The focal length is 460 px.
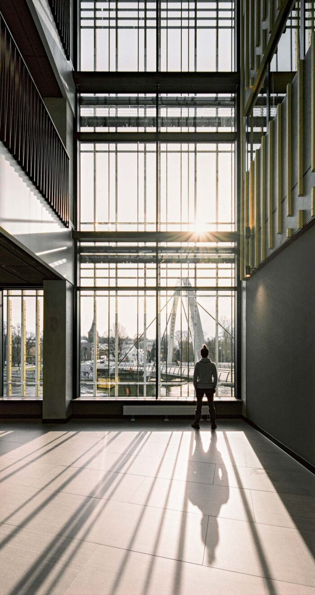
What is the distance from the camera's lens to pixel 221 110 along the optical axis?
11.2 meters

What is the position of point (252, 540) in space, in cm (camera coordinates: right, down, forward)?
(84, 216, 409)

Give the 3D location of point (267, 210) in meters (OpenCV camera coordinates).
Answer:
(1.91, -1.51, 7.95)

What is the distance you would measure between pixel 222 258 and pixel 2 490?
724 centimetres

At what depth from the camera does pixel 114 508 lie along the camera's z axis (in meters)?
4.83

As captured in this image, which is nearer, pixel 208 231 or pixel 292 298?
pixel 292 298

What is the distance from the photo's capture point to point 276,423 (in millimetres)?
7719

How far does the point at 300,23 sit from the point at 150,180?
546 cm

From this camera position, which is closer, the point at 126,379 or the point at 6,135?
the point at 6,135

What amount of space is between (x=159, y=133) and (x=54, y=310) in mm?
4896

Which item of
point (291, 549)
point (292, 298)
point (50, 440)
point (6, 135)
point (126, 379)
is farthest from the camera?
point (126, 379)

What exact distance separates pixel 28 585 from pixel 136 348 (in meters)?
7.60

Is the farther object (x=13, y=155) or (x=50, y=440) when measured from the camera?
(x=50, y=440)

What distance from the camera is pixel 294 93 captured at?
6484 millimetres

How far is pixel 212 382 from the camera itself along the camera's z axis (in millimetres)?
9219

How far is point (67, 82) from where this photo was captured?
10.1 metres

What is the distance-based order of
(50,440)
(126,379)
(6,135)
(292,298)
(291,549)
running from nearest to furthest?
(291,549), (6,135), (292,298), (50,440), (126,379)

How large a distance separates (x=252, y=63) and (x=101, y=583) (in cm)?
943

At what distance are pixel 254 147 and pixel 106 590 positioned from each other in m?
8.12

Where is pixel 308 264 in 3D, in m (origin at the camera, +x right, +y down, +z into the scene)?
(2.02, -0.44, 6.17)

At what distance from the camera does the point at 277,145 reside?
283 inches

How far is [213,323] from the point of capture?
35.7ft

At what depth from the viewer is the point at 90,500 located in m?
5.08
